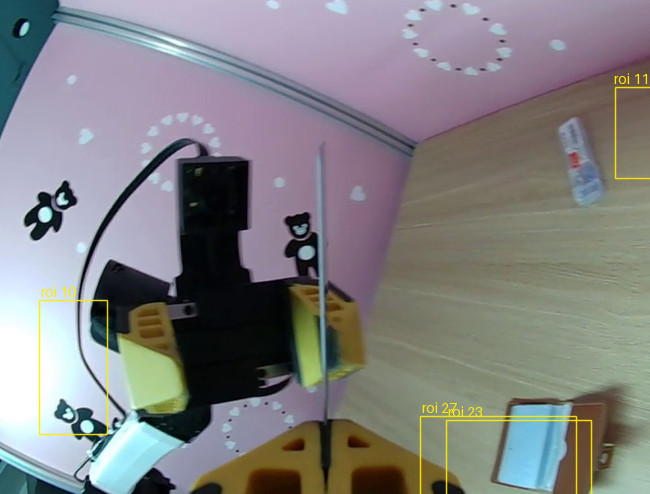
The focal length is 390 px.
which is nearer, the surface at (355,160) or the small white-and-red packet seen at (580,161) The small white-and-red packet seen at (580,161)
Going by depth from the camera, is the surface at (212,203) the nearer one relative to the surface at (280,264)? Yes
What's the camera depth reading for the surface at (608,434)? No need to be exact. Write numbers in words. Twenty-six centimetres
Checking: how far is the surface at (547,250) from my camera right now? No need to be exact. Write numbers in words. Forty-three centimetres
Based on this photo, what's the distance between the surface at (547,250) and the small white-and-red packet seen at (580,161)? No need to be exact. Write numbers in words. Twelve centimetres
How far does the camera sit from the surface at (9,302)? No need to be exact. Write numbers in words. Fifty-nine centimetres
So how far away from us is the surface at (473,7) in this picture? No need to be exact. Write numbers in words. Forty centimetres
